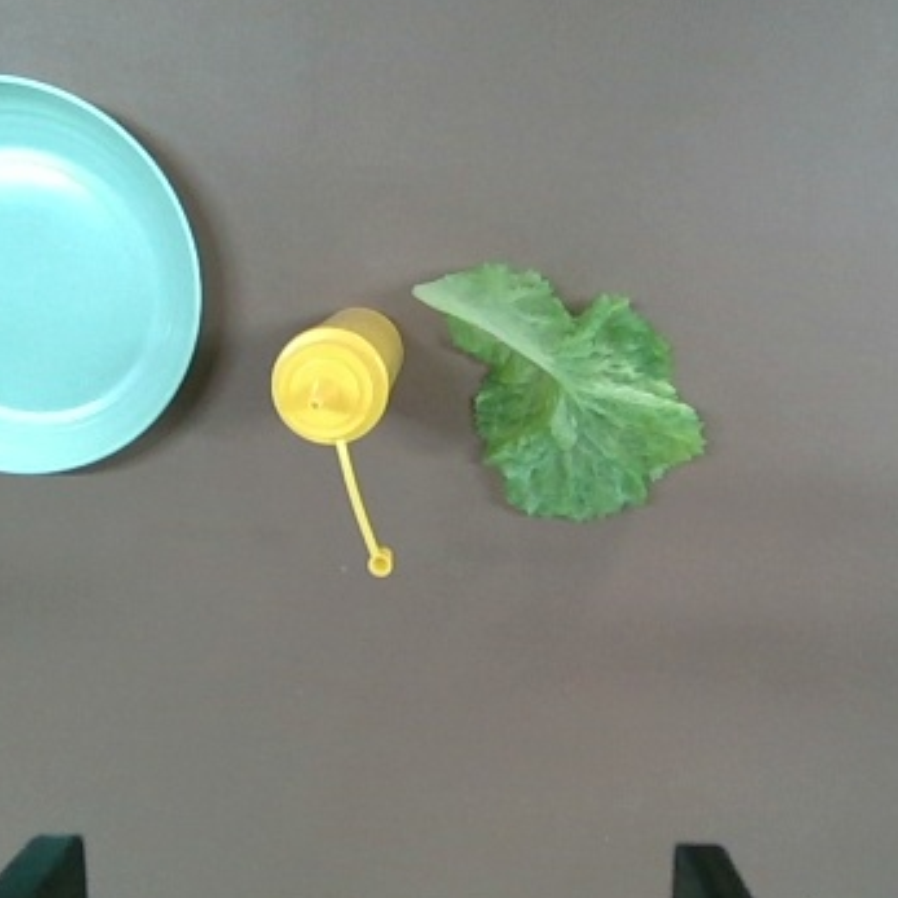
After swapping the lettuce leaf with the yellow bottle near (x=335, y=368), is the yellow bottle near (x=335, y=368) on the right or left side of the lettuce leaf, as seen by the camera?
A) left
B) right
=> B)
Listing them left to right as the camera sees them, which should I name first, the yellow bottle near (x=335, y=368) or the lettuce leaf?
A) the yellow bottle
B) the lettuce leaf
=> A)
